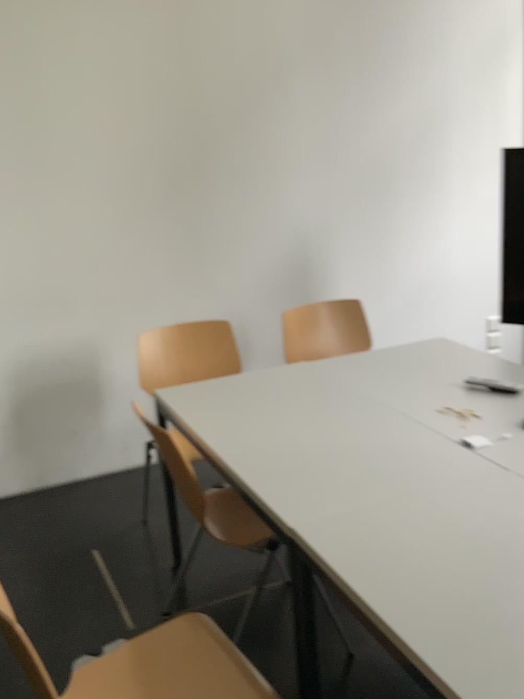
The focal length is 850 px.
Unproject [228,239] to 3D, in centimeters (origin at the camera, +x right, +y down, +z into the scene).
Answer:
(-17, -54, 417)

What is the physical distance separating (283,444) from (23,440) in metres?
1.97

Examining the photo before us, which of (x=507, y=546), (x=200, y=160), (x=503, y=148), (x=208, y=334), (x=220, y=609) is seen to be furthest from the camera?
(x=503, y=148)

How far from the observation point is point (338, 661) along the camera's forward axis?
2.59m

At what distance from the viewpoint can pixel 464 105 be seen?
455 centimetres

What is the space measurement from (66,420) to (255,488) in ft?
6.96

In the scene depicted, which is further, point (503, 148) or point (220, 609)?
point (503, 148)

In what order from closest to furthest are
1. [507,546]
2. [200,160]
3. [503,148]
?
[507,546], [200,160], [503,148]

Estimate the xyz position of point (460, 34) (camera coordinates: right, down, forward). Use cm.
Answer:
(104, -165, 445)

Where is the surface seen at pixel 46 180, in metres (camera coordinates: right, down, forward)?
(-0.95, -0.75, 3.75)

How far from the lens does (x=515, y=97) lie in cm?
467

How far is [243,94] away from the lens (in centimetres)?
404

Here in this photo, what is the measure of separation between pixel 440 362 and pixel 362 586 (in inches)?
59.7

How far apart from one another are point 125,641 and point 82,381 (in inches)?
83.8

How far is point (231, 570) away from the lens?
315 centimetres

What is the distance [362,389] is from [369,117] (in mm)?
2034

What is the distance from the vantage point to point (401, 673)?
246 centimetres

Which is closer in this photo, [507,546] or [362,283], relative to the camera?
[507,546]

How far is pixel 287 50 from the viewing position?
4089 mm

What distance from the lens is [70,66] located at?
3.69 m

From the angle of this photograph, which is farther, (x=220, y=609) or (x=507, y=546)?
(x=220, y=609)

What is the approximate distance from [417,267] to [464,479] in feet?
8.91

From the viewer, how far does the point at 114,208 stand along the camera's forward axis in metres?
3.90
